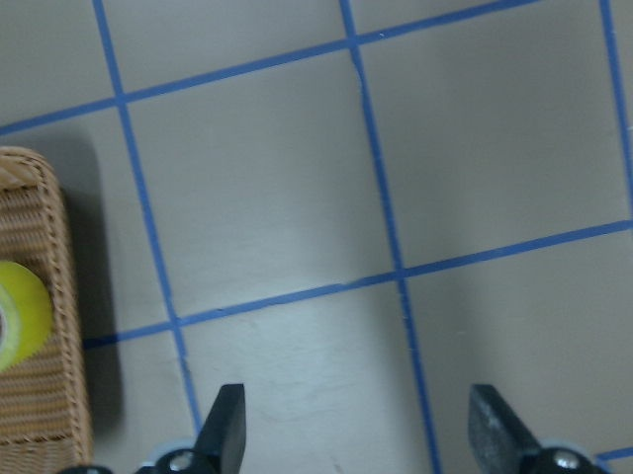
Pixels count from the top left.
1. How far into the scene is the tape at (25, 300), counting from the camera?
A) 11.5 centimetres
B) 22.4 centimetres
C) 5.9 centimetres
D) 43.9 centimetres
D
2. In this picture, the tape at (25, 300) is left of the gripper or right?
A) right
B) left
B
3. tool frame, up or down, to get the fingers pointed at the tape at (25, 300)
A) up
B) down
B
